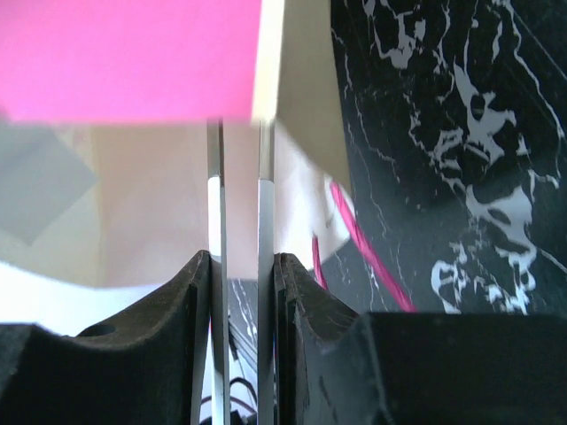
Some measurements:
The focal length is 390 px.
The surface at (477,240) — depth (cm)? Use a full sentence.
The surface at (477,240) is at a depth of 16.5 cm.
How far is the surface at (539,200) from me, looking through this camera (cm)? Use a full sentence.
The distance from the camera to the surface at (539,200) is 13.7 cm.
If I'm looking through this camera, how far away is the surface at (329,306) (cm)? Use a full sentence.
The distance from the camera to the surface at (329,306) is 9.3 cm.
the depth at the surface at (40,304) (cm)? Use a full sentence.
From the look of it, the surface at (40,304) is 64.2 cm from the camera.
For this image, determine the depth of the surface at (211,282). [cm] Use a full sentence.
From the lens, the surface at (211,282) is about 13.7 cm away.
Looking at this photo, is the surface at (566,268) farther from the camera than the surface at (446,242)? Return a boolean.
False
